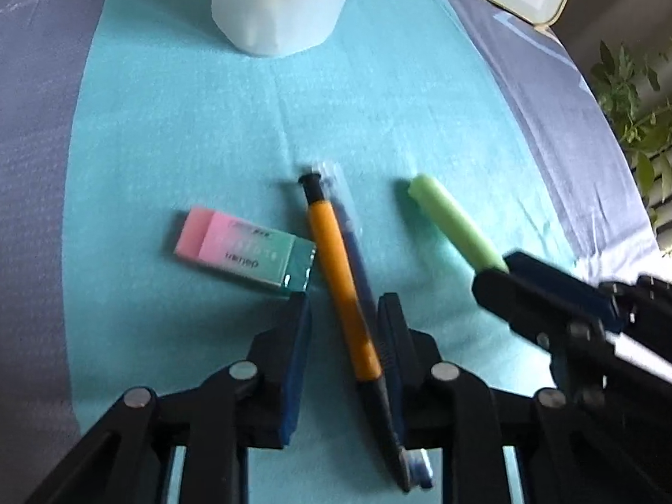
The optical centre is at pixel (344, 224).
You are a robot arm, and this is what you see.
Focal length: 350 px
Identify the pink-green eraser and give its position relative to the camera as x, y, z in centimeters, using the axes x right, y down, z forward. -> (-3.6, 1.4, 11.8)
